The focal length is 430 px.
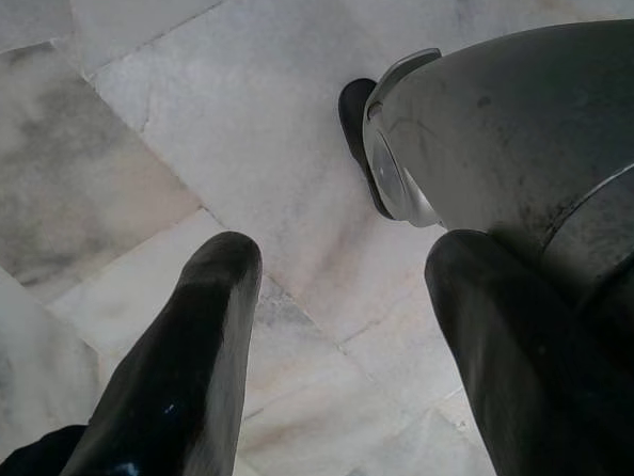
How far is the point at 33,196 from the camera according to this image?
0.617m

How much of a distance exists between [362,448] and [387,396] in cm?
11.3

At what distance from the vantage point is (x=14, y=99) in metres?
0.577

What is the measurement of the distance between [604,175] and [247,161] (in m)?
0.541

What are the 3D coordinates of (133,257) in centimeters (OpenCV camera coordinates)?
(-26.9, 2.9, 63.4)

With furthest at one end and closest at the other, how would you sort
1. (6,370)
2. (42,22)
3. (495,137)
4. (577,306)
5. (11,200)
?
(6,370) → (11,200) → (42,22) → (495,137) → (577,306)

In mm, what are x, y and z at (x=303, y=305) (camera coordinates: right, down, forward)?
(-20, 102, 649)

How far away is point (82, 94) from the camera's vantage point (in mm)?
568

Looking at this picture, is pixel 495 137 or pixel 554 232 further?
pixel 495 137

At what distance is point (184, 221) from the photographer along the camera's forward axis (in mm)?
614

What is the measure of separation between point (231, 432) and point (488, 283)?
53 millimetres

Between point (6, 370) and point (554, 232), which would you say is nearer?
point (554, 232)

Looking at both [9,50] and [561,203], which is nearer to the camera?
[561,203]

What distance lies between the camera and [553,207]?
82mm

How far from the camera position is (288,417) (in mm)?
713

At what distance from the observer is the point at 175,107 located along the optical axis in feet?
1.867

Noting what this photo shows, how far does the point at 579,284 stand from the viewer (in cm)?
7.6

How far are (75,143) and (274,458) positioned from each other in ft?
1.944

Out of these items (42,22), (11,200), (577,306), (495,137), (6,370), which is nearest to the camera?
(577,306)

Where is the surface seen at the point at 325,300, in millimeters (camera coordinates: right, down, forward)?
(12, 93, 644)

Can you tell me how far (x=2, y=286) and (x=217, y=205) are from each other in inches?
14.91

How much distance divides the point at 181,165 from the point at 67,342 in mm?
359

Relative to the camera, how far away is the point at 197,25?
21.24 inches
